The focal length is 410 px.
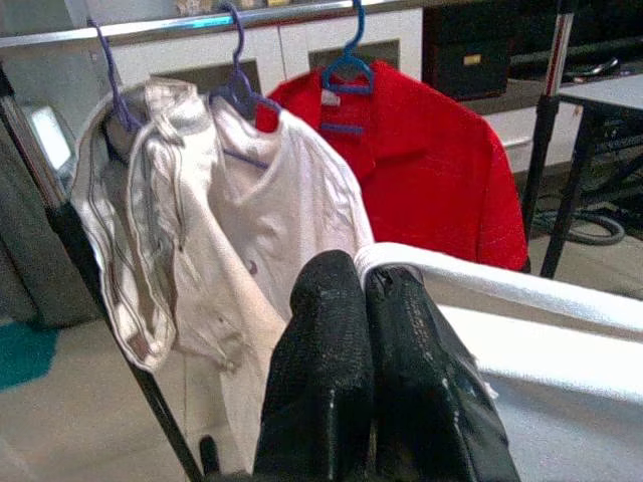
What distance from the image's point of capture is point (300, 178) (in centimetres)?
45.5

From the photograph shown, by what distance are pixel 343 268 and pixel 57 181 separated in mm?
494

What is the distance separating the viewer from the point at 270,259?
22.27 inches

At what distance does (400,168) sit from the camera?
511 millimetres

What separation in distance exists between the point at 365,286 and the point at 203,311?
1.365ft

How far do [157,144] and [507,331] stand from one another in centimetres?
39.2

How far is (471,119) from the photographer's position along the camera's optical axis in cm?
45.5

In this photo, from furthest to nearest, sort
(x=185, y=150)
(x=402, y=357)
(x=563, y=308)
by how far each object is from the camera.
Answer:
1. (x=185, y=150)
2. (x=563, y=308)
3. (x=402, y=357)

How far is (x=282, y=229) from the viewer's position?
1.709 feet

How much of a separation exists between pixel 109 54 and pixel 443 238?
43.8cm

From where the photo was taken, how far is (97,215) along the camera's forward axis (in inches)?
19.21

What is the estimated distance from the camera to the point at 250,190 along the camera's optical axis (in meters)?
0.497

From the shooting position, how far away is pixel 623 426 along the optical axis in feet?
0.340

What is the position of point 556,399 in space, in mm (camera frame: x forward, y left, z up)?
(101, -57, -39)

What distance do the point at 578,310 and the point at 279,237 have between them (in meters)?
0.454

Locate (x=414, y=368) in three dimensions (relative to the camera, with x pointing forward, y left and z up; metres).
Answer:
(0.061, -0.013, -0.019)

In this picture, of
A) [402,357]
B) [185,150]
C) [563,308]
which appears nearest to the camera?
[402,357]

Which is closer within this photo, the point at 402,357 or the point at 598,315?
the point at 402,357

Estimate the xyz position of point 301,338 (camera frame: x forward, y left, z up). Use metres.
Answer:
(0.066, 0.004, -0.016)

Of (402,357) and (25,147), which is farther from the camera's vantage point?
(25,147)

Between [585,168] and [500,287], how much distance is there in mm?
940

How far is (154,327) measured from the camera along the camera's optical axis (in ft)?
1.730
